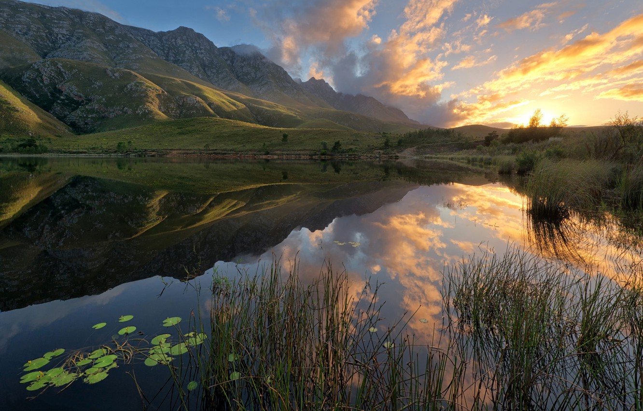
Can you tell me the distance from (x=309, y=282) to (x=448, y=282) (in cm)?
333

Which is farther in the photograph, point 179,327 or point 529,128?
point 529,128

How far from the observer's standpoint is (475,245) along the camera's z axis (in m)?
9.73

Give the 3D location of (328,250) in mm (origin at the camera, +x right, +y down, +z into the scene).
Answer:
(247, 1476, 9406)

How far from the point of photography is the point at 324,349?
335 cm

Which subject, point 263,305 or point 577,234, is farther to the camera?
point 577,234

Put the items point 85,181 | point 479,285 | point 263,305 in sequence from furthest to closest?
1. point 85,181
2. point 479,285
3. point 263,305

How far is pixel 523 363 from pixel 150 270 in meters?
8.30

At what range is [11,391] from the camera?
11.8 ft

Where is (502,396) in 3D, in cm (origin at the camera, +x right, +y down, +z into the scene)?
(214, 225, 337)

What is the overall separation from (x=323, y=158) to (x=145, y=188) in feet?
196

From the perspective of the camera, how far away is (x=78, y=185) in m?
22.9

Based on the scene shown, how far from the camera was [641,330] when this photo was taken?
4.05m

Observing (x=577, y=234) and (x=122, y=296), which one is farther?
(x=577, y=234)

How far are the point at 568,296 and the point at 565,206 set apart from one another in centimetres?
1033

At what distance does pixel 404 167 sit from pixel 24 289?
48.2 metres

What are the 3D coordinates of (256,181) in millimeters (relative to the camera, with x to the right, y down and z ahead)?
(-6513, -2445, 28547)

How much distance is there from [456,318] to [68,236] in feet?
42.6

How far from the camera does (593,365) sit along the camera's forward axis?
12.8 feet

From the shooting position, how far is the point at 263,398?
348 centimetres

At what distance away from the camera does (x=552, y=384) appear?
3.62 metres

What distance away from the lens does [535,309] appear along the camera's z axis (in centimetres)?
451

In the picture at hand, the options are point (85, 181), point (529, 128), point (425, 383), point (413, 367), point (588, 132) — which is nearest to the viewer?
point (425, 383)
